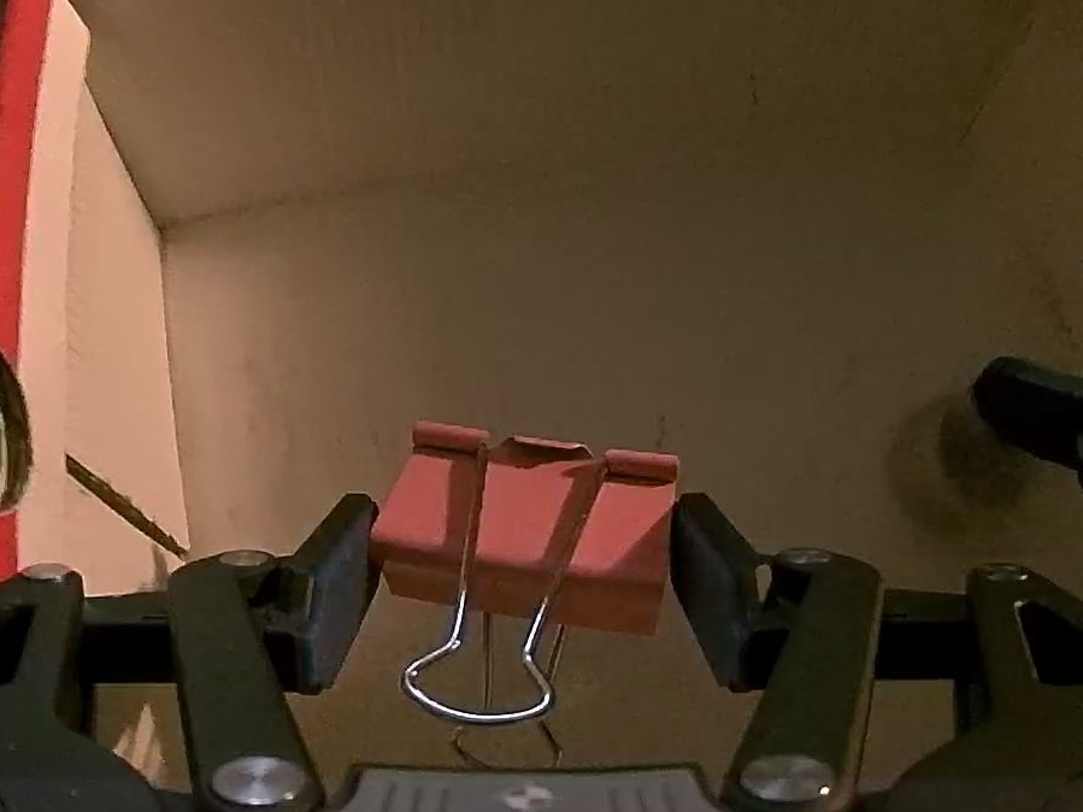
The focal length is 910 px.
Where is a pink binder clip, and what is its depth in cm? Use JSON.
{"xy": [543, 531], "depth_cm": 14.2}
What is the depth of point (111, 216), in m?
0.20
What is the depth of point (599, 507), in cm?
14.7
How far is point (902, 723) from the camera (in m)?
0.19
